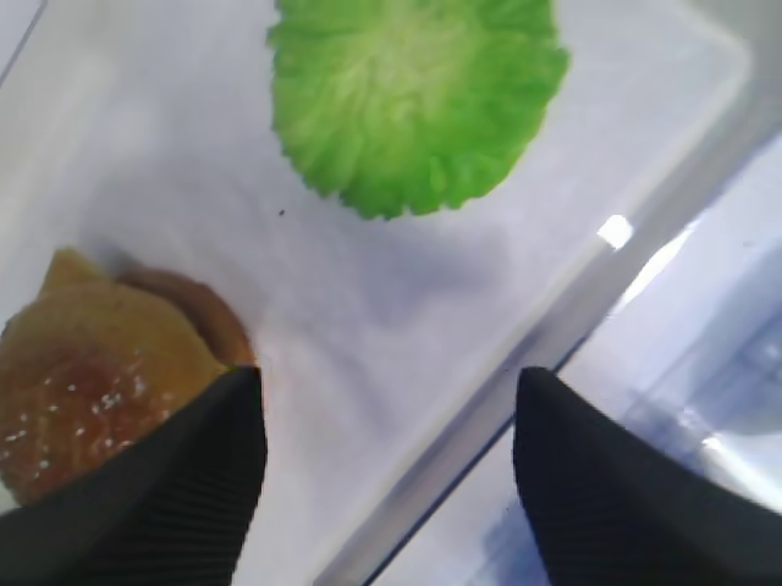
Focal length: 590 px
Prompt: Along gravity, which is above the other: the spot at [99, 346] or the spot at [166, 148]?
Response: the spot at [99, 346]

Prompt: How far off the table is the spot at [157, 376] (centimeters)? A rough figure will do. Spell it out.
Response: six centimetres

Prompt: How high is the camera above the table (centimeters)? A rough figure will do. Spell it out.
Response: twenty-four centimetres

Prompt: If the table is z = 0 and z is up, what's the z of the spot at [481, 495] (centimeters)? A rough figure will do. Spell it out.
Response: zero centimetres

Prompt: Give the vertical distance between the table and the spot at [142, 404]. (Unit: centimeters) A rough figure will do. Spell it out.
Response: seven centimetres

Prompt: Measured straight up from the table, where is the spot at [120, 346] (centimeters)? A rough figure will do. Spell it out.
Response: six centimetres

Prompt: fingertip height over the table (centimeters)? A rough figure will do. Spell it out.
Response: twelve centimetres

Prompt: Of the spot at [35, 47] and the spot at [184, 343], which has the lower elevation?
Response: the spot at [35, 47]

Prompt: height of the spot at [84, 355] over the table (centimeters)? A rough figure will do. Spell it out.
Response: seven centimetres

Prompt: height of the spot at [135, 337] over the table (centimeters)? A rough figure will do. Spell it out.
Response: six centimetres

